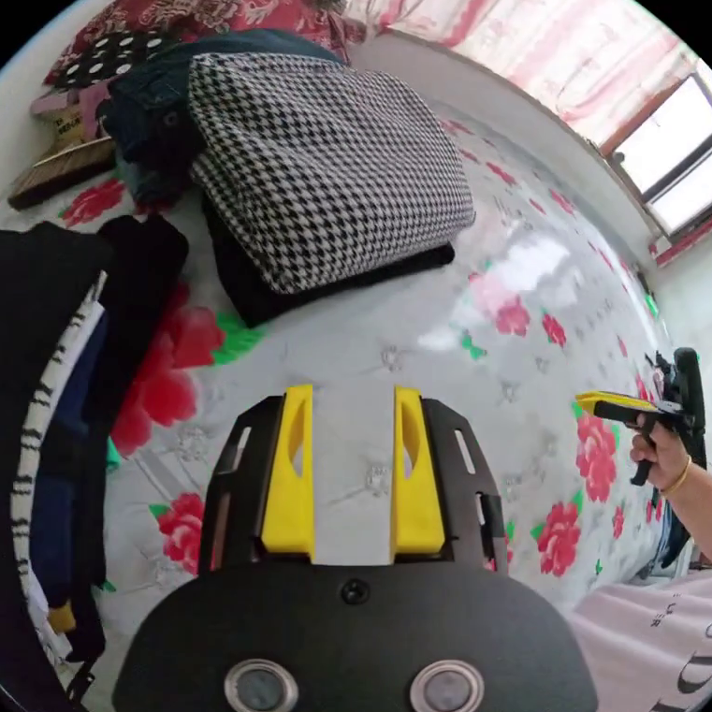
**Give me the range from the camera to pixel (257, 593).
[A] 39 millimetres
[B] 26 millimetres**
[A]

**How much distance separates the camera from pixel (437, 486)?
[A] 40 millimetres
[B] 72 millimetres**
[B]

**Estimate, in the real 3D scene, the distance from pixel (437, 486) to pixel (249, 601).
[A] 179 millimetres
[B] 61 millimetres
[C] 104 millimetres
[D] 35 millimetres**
[B]

